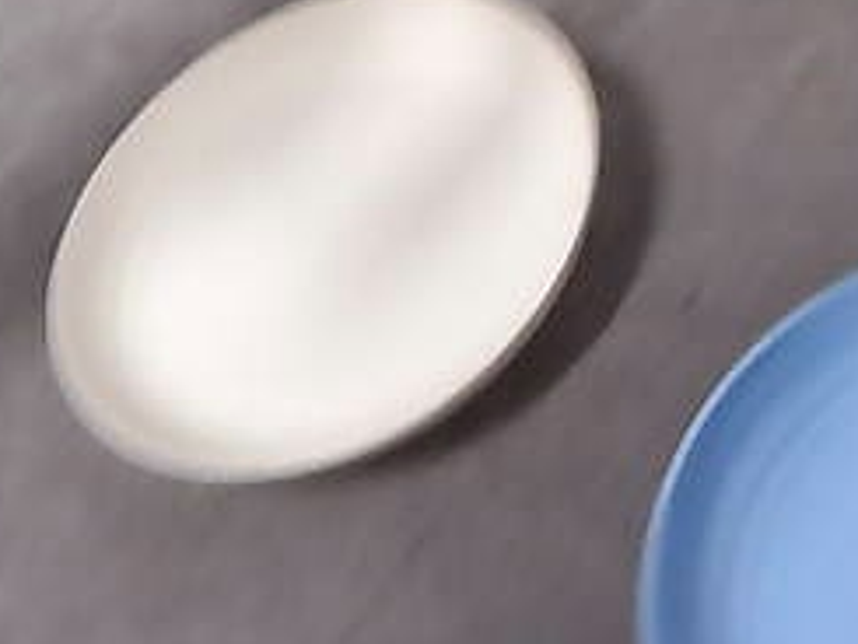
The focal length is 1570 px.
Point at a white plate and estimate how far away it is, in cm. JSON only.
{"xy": [330, 225], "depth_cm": 54.9}
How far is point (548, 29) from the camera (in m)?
0.573
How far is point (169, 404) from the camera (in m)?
0.514
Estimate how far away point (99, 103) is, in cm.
64.9
